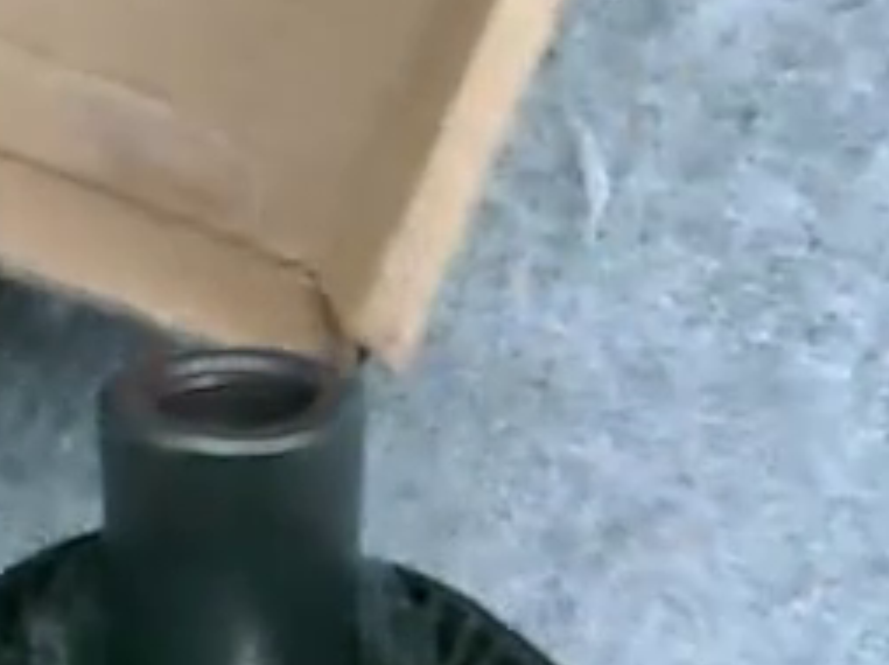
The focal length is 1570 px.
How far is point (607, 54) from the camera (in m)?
0.162
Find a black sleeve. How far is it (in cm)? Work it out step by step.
Pixel: (222, 575)
Endpoints: (106, 617), (362, 617)
Apparent span = 362 - 106 = 256 px
Real span ~ 1.8 cm
Depth = focal length * real span / apparent span = 1570 * 1.8 / 256 = 11.0 cm
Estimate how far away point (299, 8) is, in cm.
16.1
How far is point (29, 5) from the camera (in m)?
0.161
